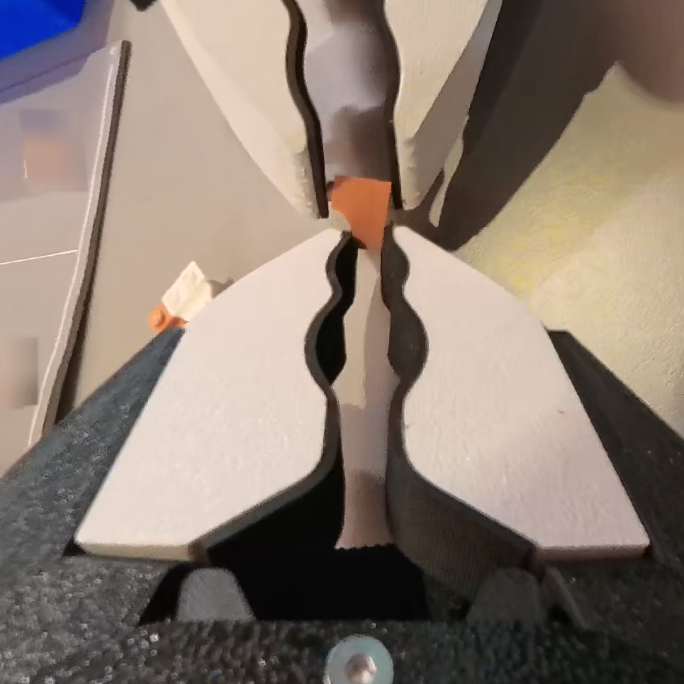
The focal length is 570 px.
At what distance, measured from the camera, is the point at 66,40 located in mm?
260

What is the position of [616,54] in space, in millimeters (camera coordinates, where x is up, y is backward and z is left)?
(71, -130, -68)

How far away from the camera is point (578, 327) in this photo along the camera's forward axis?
5.02 inches

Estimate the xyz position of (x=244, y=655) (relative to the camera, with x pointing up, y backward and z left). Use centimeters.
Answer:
(-2.7, -5.4, 0.8)

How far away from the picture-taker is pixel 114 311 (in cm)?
21.1

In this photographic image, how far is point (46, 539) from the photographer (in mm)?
67

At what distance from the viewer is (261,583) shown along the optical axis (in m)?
0.076

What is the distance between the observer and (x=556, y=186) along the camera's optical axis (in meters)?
0.134

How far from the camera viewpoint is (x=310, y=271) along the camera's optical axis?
109mm

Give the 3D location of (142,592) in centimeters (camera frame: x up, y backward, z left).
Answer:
(-2.5, -6.2, 2.0)

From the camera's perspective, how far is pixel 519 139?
0.461ft

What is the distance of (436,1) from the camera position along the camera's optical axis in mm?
105
